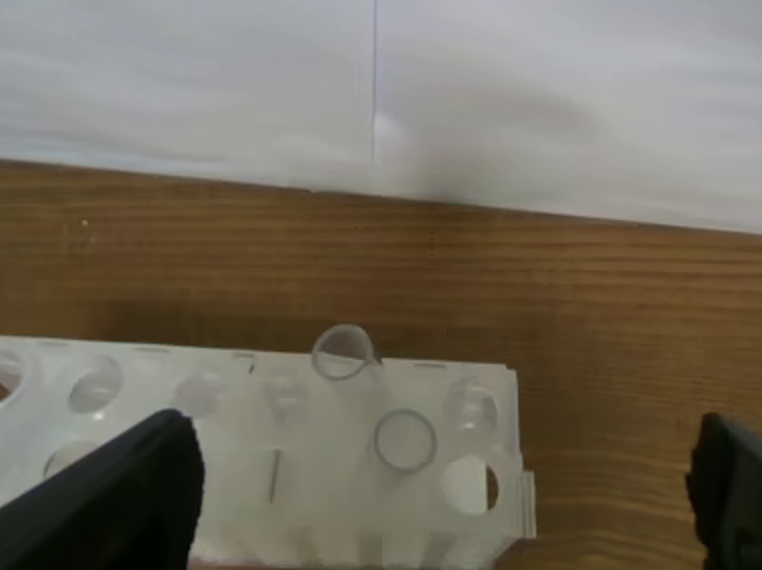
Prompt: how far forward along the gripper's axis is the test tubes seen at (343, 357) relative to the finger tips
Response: 0.100 m.

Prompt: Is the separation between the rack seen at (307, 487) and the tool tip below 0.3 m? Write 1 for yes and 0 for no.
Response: 1

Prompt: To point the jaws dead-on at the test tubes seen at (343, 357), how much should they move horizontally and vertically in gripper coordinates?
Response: 0.035 m to the left, 0.059 m down.

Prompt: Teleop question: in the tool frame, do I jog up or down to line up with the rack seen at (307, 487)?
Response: Down.

